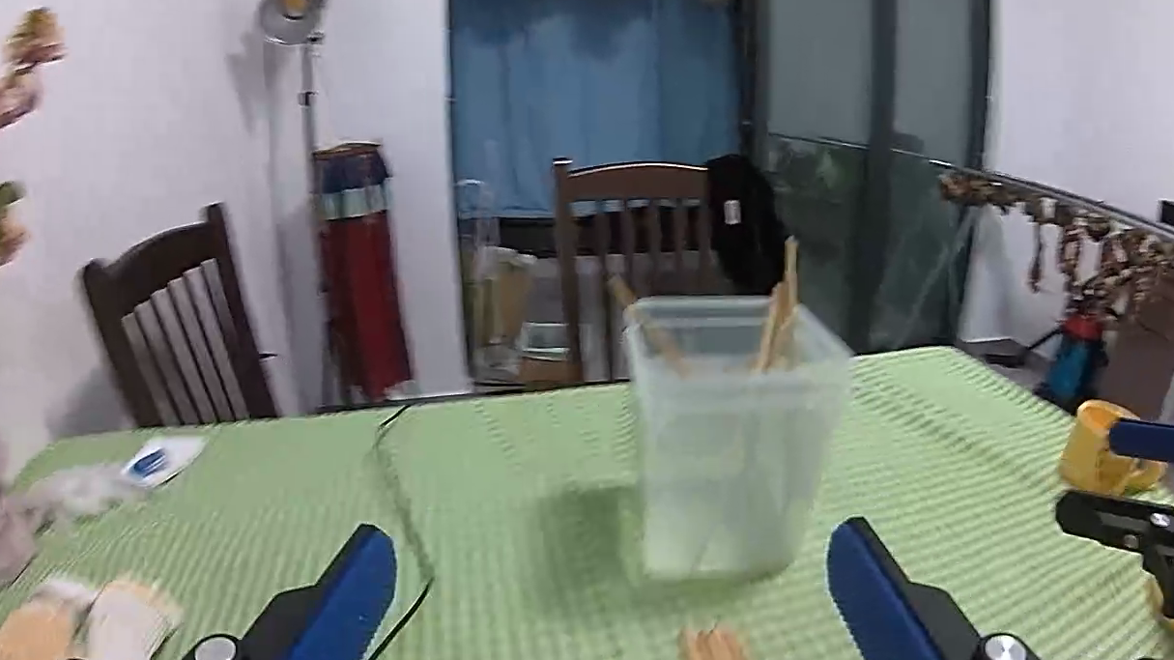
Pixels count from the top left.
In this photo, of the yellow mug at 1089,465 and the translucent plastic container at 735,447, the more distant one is the yellow mug.
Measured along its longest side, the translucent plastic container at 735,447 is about 0.226 meters.
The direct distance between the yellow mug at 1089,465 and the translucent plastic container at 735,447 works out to 0.445 meters.
